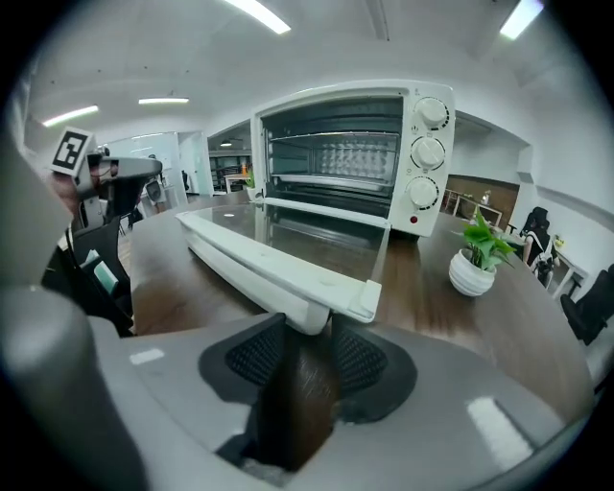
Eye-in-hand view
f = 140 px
> Depth of the white toaster oven at x=355, y=153 from the viewer in inches? Reply in plain English.
Somewhere near 16.6 in.
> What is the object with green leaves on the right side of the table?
It is a small potted plant.
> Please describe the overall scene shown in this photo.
The photo shows a white toaster oven with its door open on a dark brown wooden table, with a dark gripper in the foreground and a small plant to the right. Behind the table is a bright indoor space with white walls, ceiling lights and black office chairs.
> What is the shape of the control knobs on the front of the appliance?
The control knobs are round.
> Give the depth of the surface at x=343, y=151 relative to the camera. (in inches) Reply in plain English.
Around 17.2 in.
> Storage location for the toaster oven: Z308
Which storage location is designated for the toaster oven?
Location Z308
> How far is the surface at x=406, y=189 from the white toaster oven at x=355, y=153 in inches? Reply in plain English.
I get 12.0 in.
> I want to know how far the surface at x=425, y=200 is from the camera. (in inches) Reply in plain English.
7.1 in or so.
